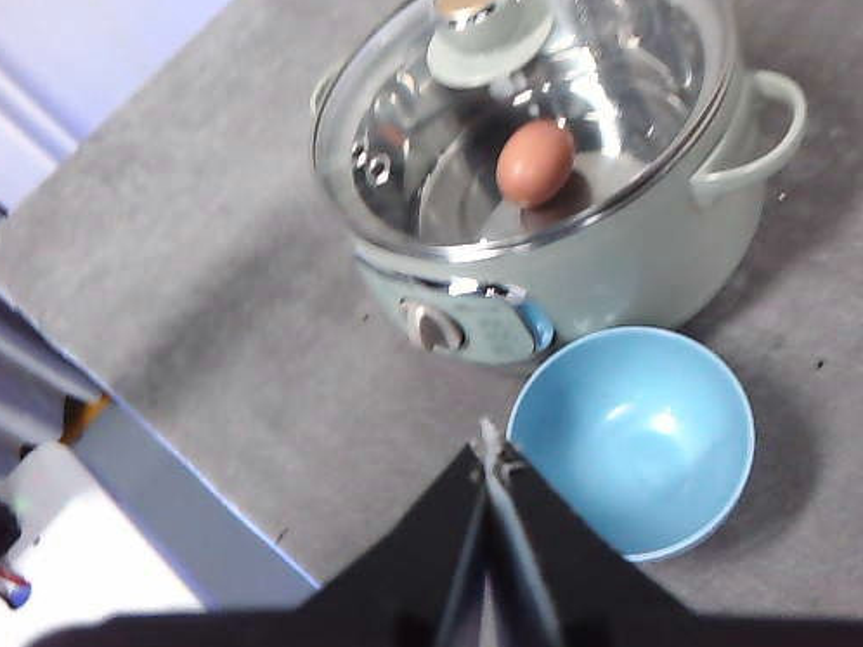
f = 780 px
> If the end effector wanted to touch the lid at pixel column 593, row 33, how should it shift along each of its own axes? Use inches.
Move 2.4 in right, 2.3 in up and 14.5 in forward.
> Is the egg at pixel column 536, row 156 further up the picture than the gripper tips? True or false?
True.
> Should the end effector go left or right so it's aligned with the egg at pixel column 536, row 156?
Right!
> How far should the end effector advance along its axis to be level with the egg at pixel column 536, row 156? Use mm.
Approximately 340 mm.
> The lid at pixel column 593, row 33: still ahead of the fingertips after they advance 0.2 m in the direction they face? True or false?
true
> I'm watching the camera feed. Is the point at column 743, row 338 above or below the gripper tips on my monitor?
The point at column 743, row 338 appears above the gripper tips in the photo.
